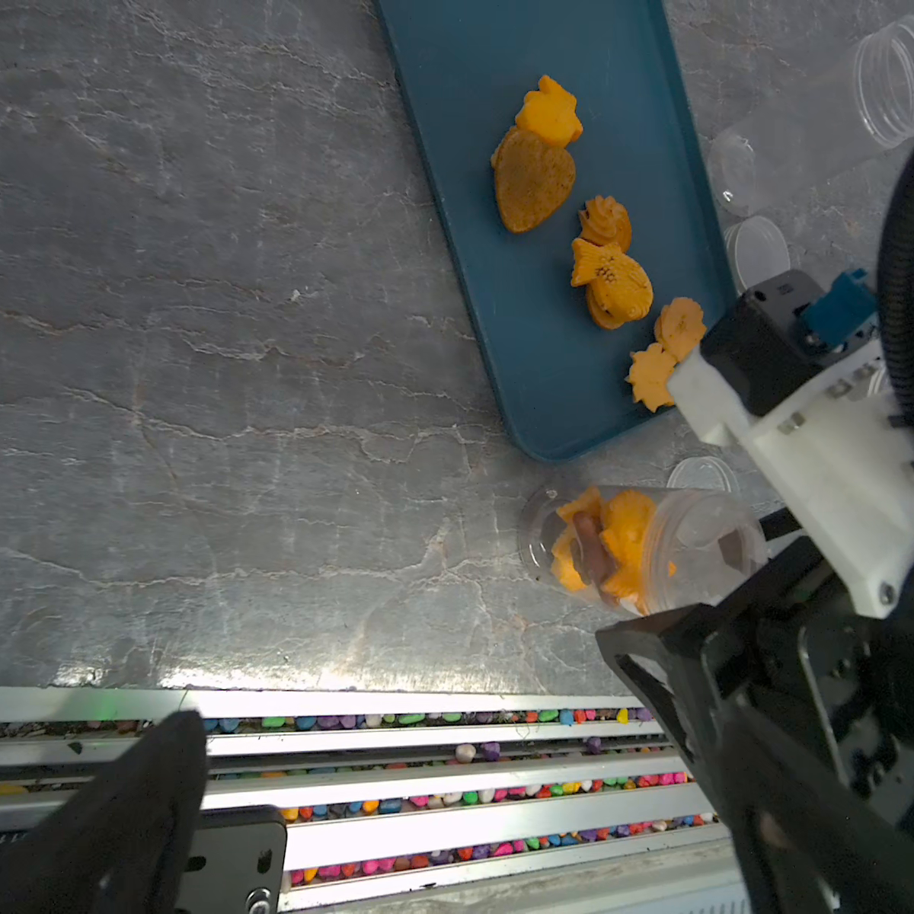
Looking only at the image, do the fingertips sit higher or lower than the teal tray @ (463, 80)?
In the image, the fingertips appear lower than the teal tray @ (463, 80).
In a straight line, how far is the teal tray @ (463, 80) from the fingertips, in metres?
0.333 metres, roughly.
